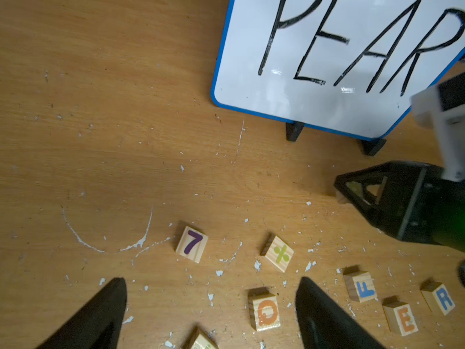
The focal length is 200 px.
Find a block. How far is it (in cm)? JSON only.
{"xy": [400, 318], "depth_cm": 25.5}
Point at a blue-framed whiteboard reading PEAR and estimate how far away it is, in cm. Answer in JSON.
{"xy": [329, 64], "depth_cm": 25.3}
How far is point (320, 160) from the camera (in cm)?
31.8
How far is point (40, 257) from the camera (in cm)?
20.0
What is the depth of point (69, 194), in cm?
22.3
